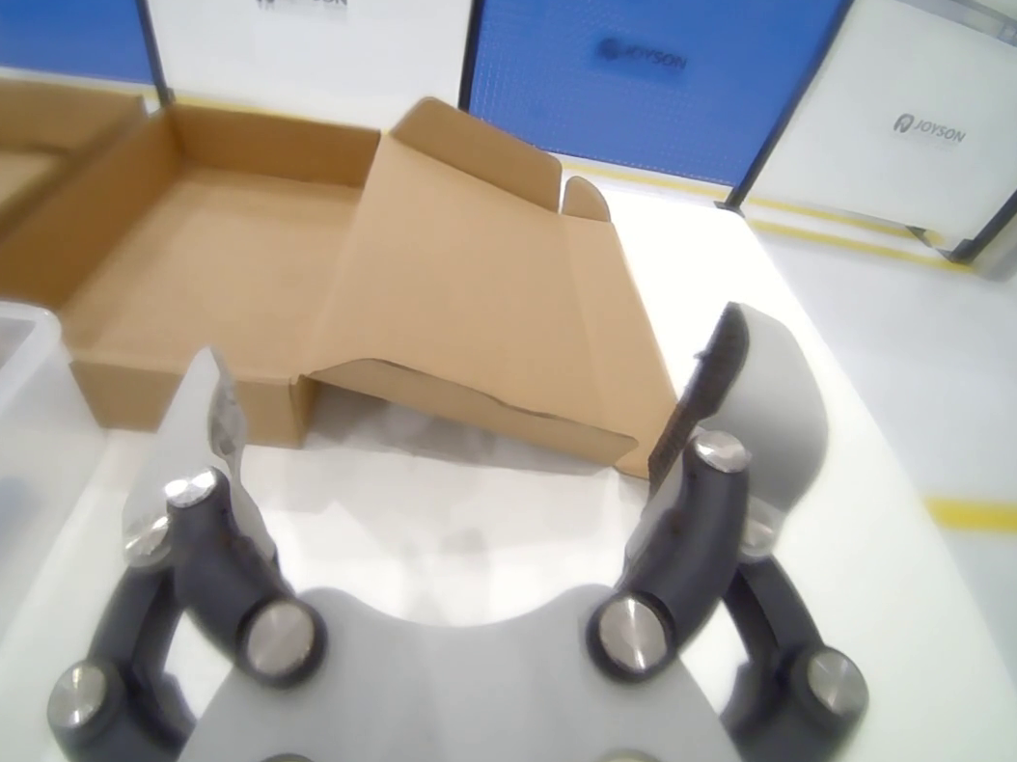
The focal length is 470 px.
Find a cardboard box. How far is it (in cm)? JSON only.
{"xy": [418, 266], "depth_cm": 34.2}
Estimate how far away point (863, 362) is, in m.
1.84
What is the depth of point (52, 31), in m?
2.11
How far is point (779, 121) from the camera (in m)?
2.21
